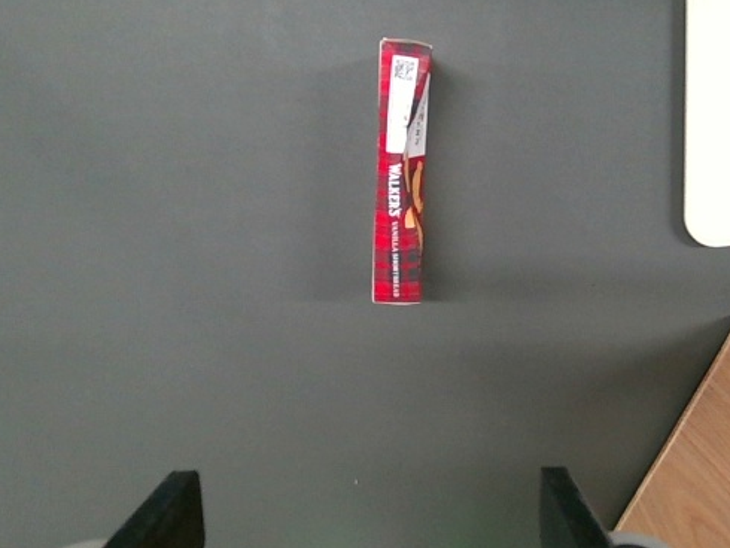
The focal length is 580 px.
the surface at [207, 410] → the box at [402, 171] length	36.1 centimetres.
the box at [402, 171] distance to camera	47.3 centimetres.
the surface at [392, 228] depth value	49.0 centimetres.
the surface at [548, 209] range from camera	56.4 centimetres.
viewer distance to the surface at [550, 276]	58.1 centimetres.
the surface at [154, 155] observed depth	58.6 centimetres.
depth reading for the surface at [346, 70]	54.9 centimetres.
estimated depth of the surface at [453, 329]	60.5 centimetres.
